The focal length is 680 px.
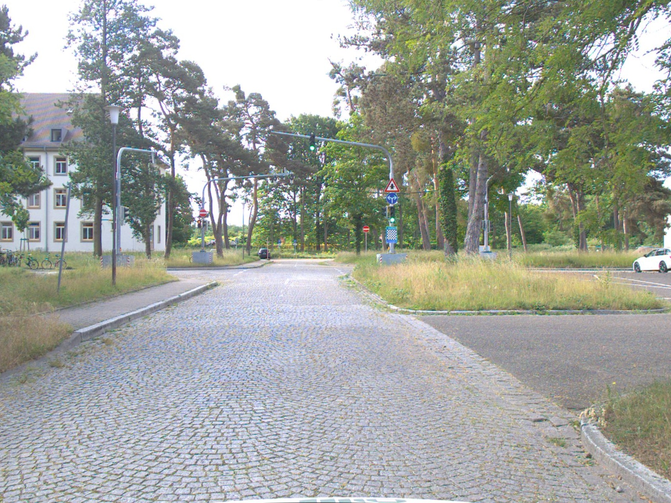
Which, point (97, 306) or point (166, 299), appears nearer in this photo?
point (97, 306)

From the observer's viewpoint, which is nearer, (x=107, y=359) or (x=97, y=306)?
(x=107, y=359)

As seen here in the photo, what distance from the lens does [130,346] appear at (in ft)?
34.6

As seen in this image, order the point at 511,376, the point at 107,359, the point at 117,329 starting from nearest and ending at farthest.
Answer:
the point at 511,376
the point at 107,359
the point at 117,329

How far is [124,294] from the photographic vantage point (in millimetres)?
19970

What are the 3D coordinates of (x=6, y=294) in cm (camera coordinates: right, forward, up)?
(-723, 1467, -90)

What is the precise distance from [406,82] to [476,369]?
3.72 m

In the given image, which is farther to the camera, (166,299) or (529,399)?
(166,299)

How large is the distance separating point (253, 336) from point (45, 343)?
328 centimetres

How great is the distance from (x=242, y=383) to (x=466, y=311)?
32.1 ft

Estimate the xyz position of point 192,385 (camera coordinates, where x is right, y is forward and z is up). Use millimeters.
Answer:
(-1570, 7417, -1406)

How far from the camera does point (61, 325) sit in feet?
36.7

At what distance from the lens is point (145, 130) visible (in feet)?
162

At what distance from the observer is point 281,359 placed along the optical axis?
9.08 meters

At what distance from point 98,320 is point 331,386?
769cm

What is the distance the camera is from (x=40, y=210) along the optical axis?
74.3 metres

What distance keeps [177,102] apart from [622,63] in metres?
48.0

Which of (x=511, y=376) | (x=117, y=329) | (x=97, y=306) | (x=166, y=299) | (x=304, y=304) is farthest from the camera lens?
(x=166, y=299)

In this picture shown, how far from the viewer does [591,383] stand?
788cm

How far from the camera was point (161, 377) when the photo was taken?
26.1ft

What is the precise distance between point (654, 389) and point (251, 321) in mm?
8561

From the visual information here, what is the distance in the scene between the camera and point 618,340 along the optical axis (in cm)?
1110

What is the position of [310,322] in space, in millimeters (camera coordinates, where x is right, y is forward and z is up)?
(-499, 13405, -1341)
